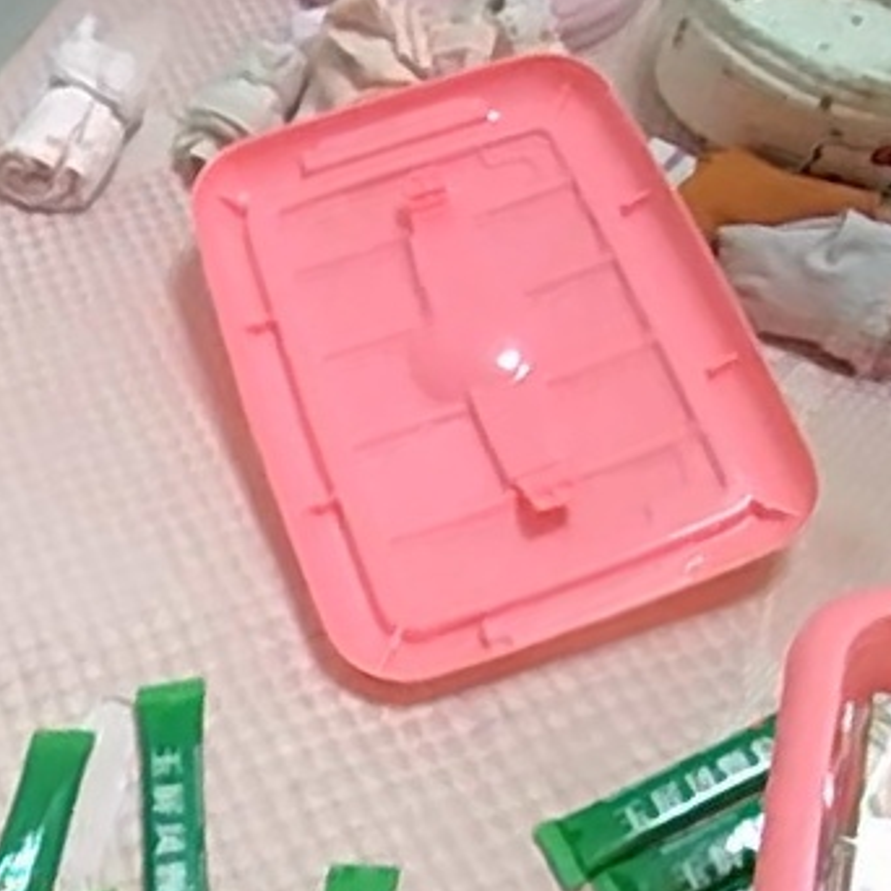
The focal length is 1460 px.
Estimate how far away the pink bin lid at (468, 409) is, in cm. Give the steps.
Edge pixels: (400, 89), (596, 633)
True span ≈ 24.3 cm
Span in the image = √((596 − 400)² + (633 − 89)²) = 578 px
Distance from the camera = focal length × true span / span in the image = 1460 × 24.3 / 578 = 61.4 cm
